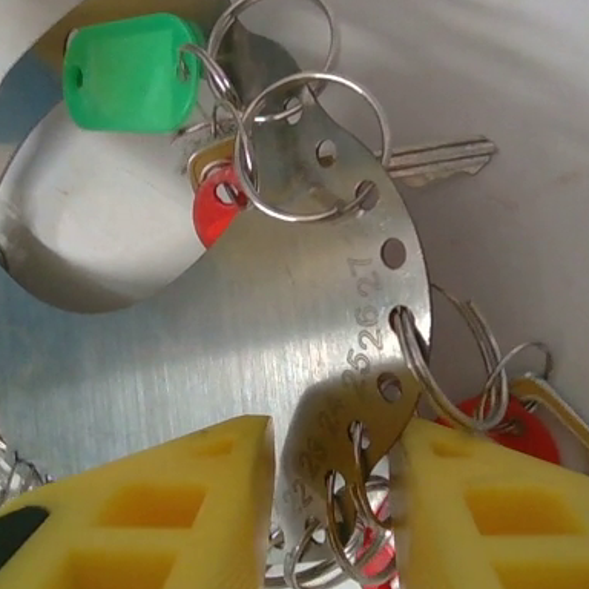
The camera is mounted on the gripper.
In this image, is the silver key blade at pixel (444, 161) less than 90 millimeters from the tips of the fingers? yes
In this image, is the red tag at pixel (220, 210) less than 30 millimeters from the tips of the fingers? no
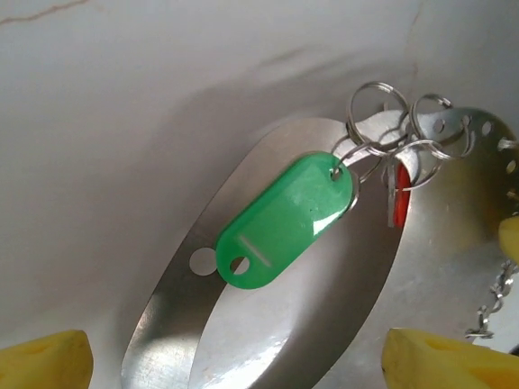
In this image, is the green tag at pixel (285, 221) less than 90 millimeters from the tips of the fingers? yes
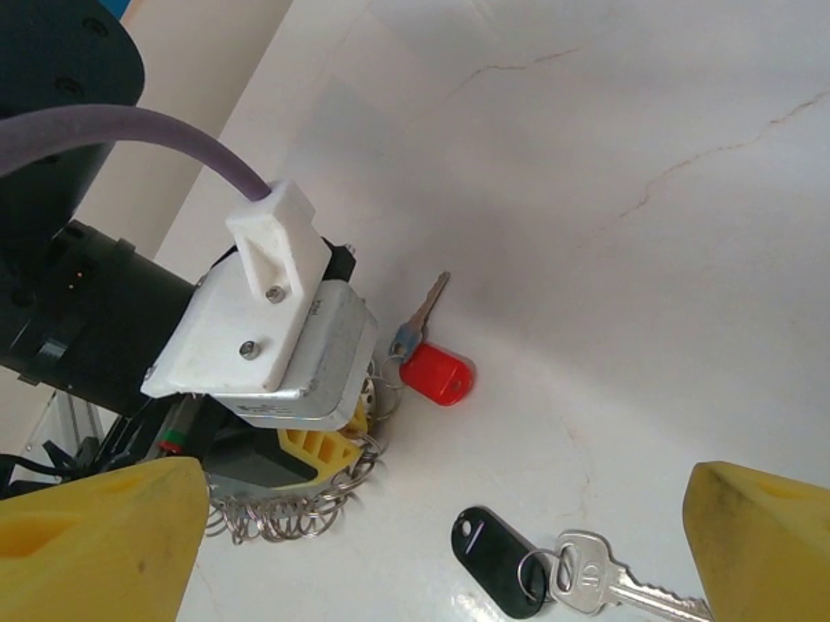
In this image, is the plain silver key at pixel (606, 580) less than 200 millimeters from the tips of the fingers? yes
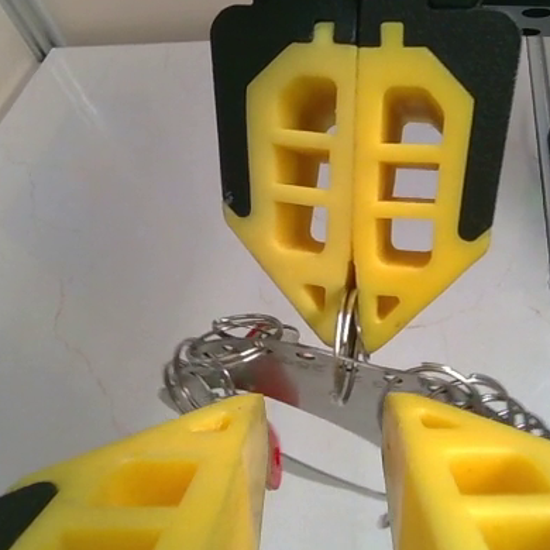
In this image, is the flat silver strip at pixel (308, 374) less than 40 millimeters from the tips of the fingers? yes
